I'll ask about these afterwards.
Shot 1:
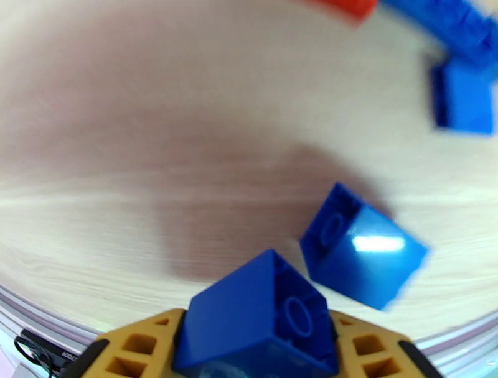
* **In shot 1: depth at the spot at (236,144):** 10.1 cm.
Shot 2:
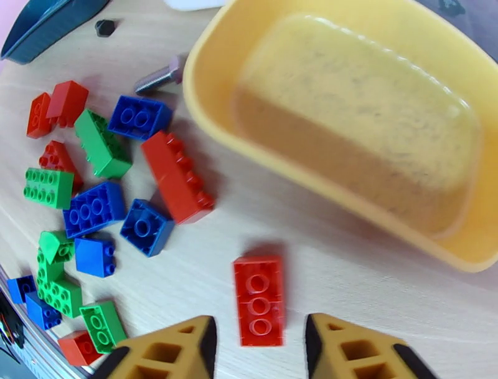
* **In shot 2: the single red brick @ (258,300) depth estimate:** 16.6 cm.
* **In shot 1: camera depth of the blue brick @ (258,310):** 5.7 cm.
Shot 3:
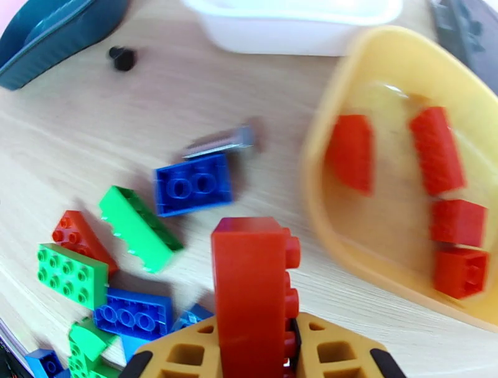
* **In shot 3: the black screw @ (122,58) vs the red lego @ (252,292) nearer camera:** The red lego.
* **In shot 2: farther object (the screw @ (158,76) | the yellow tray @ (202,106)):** The screw.
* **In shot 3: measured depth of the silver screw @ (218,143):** 17.1 cm.
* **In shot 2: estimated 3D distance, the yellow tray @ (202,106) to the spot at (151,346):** 11.6 cm.
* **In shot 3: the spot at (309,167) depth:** 11.8 cm.
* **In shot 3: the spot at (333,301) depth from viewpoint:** 17.4 cm.
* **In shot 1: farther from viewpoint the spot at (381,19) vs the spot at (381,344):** The spot at (381,19).
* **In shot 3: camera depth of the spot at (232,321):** 6.5 cm.
